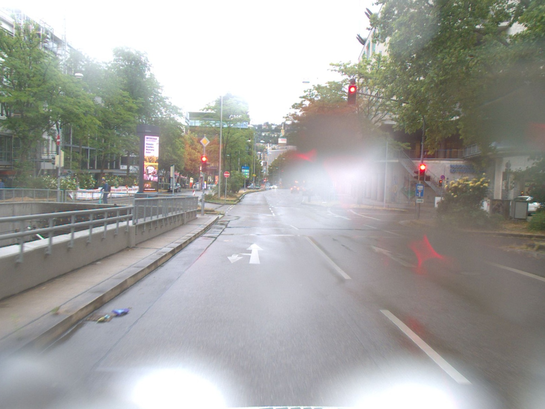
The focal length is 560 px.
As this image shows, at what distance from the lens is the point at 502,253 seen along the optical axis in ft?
51.6

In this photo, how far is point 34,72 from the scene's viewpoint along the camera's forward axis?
4365 centimetres

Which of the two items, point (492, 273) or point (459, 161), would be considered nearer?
point (492, 273)

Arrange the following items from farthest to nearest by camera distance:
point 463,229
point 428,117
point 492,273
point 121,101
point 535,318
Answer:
point 121,101 > point 428,117 > point 463,229 > point 492,273 > point 535,318

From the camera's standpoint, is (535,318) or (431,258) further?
(431,258)

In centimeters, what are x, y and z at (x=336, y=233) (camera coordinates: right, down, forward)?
(249, 106, 2157)

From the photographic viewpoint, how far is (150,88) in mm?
79899

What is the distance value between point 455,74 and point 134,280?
21614 millimetres

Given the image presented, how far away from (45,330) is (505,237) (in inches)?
732

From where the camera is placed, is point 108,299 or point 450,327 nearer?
point 450,327

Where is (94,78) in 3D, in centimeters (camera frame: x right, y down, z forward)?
(-1892, -1279, 5897)

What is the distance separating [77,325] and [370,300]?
13.8ft

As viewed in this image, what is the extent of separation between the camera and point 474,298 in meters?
8.67

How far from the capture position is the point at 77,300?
6997 millimetres

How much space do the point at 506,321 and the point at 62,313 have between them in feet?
17.9

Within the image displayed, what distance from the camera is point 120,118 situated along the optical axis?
7383 cm

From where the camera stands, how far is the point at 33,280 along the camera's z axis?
7.65 metres

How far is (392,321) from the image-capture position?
22.7ft

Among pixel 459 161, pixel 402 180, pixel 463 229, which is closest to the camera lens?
pixel 463 229

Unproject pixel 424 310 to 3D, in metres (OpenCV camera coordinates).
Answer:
(2.12, 1.41, 7.76)

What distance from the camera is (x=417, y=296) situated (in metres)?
8.61

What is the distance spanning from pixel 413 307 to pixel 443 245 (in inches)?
398

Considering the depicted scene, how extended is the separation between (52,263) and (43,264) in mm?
429
